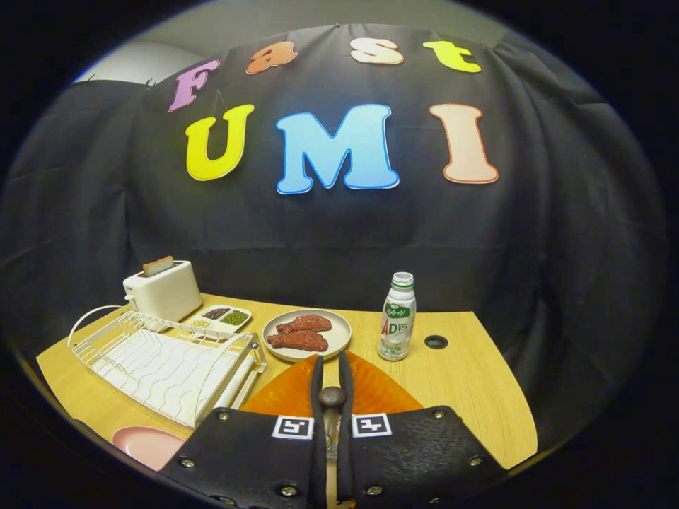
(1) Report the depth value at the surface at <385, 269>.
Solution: I'd say 0.654 meters.
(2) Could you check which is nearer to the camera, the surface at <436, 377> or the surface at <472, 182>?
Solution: The surface at <436, 377> is closer to the camera.
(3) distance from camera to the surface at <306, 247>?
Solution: Roughly 0.689 meters from the viewpoint.
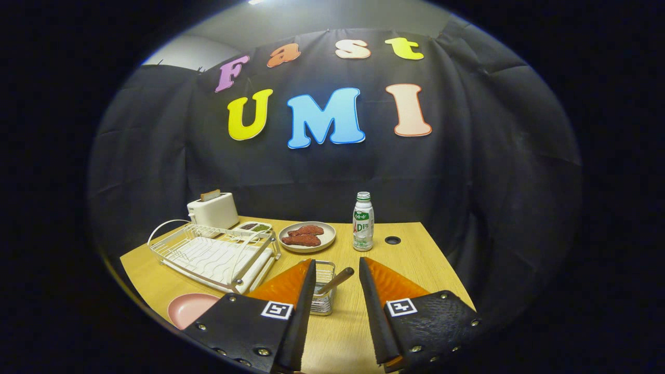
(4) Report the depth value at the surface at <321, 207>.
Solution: I'd say 0.784 meters.
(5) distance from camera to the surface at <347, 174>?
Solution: Roughly 0.728 meters from the viewpoint.
